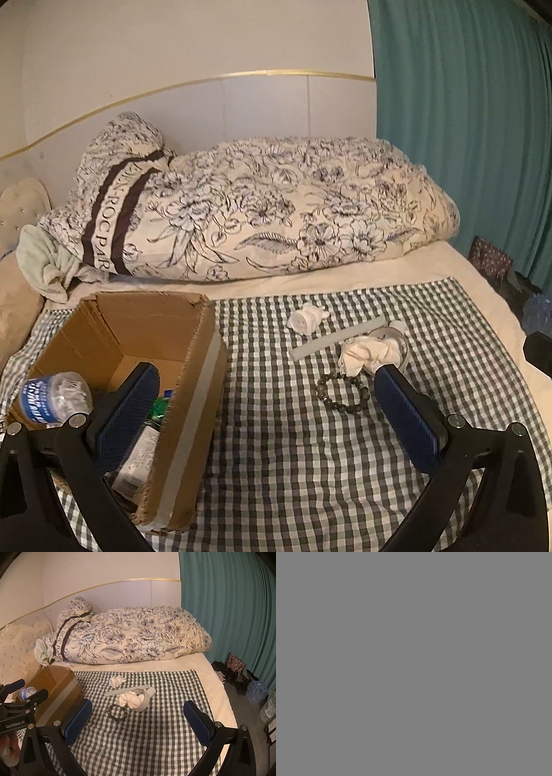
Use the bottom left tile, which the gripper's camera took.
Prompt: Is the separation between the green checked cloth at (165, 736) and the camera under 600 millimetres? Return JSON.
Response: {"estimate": true}

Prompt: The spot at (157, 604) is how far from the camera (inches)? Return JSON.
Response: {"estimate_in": 43.0}

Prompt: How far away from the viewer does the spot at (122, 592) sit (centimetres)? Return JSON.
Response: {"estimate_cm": 105.5}

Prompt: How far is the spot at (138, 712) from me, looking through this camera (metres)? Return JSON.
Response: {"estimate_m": 0.370}

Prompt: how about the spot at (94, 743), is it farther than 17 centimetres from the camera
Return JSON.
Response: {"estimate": true}

